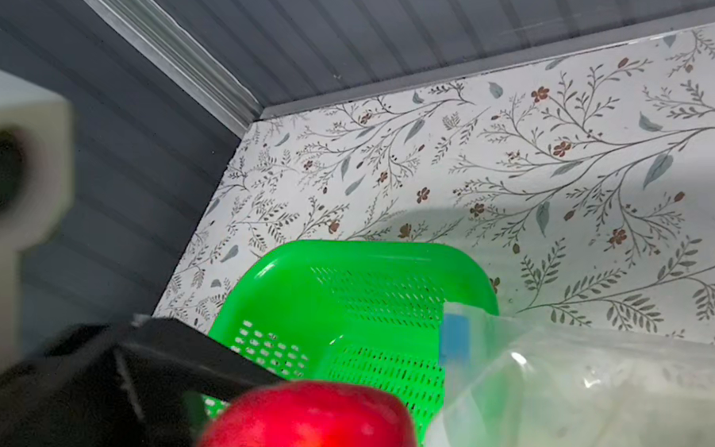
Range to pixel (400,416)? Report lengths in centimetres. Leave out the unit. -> 12.5
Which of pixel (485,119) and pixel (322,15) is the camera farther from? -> pixel (322,15)
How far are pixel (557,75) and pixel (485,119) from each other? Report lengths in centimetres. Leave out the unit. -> 8.1
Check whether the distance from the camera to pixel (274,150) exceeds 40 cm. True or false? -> True
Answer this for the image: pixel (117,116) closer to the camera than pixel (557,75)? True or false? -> False
